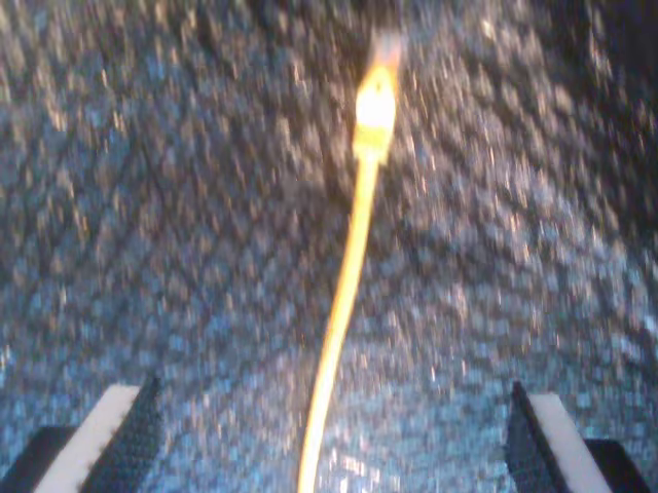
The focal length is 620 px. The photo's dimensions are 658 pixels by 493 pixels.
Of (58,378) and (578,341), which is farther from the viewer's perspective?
(578,341)

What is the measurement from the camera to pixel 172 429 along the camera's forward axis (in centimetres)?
21.8

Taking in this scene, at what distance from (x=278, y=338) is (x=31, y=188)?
0.303 feet

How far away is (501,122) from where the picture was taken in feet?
0.691

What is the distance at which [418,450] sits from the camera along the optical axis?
0.761ft

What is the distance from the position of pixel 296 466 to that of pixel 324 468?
0.40 inches

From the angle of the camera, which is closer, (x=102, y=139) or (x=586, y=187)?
(x=102, y=139)

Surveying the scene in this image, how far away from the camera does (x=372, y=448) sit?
23.0 centimetres

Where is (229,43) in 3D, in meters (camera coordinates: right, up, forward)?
(-0.033, 0.062, 0.196)

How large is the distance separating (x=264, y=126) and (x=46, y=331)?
0.320 feet

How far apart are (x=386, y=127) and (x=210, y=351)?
0.096 m

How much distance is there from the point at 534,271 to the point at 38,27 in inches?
7.06

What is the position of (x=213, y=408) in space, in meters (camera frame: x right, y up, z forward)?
(-0.043, -0.057, 0.219)

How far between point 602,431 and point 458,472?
5.8 cm

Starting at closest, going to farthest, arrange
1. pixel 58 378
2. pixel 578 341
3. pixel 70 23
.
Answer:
1. pixel 70 23
2. pixel 58 378
3. pixel 578 341

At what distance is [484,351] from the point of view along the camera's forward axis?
22.8 cm

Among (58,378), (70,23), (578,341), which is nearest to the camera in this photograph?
(70,23)

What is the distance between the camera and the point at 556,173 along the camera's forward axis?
21.6cm

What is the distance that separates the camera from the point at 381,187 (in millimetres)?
211

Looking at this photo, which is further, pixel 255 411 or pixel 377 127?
pixel 255 411

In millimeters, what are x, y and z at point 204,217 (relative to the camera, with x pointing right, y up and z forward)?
(-43, 9, 205)

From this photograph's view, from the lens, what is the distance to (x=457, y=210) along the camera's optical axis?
0.708 feet

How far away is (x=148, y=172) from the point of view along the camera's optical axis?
20.0 centimetres
